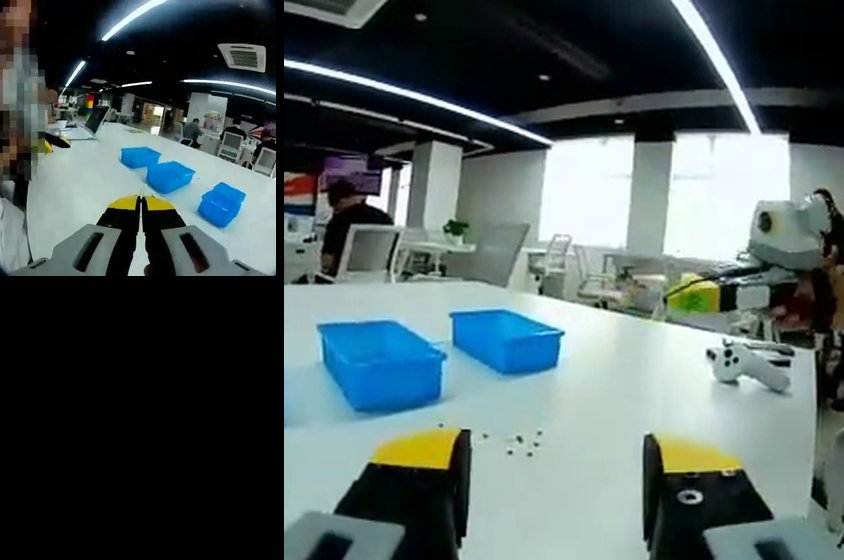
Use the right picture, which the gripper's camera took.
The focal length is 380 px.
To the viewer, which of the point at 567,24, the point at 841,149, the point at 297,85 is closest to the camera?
the point at 567,24

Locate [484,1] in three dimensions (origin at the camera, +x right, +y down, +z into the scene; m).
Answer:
(-0.542, -1.992, 2.113)

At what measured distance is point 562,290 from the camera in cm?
465.7

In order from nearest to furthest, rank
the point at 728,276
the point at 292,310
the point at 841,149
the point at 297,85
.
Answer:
the point at 728,276 < the point at 292,310 < the point at 297,85 < the point at 841,149

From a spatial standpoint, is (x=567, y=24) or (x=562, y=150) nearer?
(x=567, y=24)

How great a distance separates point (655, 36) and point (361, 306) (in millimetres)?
2949

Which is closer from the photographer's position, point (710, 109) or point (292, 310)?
point (292, 310)

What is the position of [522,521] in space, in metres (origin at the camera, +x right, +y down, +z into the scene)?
(-0.027, 0.173, 0.229)

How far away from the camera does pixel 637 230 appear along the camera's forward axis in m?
4.688

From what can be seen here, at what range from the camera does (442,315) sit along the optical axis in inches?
32.45

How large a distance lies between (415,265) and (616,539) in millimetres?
4376

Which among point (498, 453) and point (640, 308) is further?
point (640, 308)

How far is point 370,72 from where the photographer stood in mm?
3023

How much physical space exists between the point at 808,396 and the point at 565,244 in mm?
4209

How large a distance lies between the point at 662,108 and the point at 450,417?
13.062ft

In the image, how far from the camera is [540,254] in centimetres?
464.8

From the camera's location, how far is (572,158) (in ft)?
16.337

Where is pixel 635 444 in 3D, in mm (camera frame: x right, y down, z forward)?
(74, 169, 356)

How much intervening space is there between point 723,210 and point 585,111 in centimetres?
201.3

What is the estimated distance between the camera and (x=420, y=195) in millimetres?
4867

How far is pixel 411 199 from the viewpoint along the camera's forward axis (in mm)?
4970

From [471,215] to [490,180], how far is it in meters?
0.606

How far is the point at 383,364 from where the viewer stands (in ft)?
1.160
